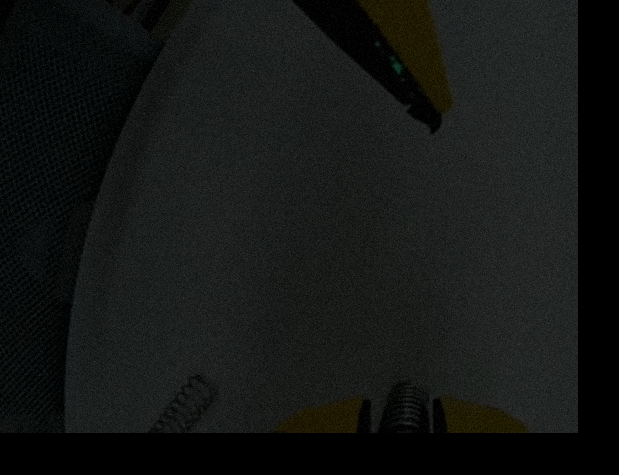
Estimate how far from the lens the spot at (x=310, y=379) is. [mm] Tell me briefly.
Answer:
The depth is 150 mm.
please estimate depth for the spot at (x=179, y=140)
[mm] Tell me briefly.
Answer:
Maybe 202 mm.
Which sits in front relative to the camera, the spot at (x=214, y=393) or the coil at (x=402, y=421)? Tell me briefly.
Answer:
Going with the coil at (x=402, y=421).
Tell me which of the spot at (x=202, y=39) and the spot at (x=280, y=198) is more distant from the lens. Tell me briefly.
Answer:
Farther: the spot at (x=202, y=39)
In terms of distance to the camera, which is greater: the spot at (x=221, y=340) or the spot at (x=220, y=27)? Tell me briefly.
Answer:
The spot at (x=220, y=27), it's more distant.
